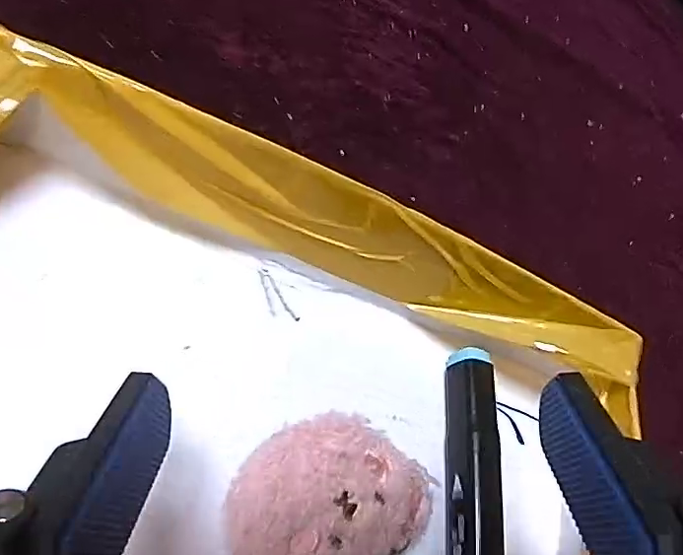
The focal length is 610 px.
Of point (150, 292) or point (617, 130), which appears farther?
point (617, 130)

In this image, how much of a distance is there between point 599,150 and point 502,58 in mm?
75

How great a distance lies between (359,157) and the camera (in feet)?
0.75

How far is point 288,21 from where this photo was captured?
0.810 feet

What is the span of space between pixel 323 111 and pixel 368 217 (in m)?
0.08

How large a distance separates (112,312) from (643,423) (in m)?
0.21

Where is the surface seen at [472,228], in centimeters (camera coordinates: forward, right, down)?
(23.8, 5.2, -1.9)

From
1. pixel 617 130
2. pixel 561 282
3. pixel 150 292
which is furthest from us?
pixel 617 130

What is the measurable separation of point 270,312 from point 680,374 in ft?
0.67

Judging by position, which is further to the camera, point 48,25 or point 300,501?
point 48,25

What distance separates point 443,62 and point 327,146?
3.89 inches

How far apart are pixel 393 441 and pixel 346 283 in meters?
0.05

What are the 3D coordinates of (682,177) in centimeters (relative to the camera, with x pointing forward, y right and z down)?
(34.6, 22.2, -6.1)

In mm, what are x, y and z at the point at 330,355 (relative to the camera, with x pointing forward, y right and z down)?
(175, -3, 23)

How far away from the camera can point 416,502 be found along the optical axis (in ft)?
0.52

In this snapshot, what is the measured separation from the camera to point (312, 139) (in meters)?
0.22

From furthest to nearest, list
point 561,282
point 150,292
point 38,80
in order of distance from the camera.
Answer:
point 561,282
point 150,292
point 38,80

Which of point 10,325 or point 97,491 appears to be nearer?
point 97,491

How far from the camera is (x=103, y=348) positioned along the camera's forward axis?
147mm

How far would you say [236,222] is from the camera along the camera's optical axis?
0.553ft

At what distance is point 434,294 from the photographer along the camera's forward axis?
185 mm

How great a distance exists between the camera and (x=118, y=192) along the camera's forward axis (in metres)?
0.17

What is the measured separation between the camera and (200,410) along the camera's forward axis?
15.2 cm
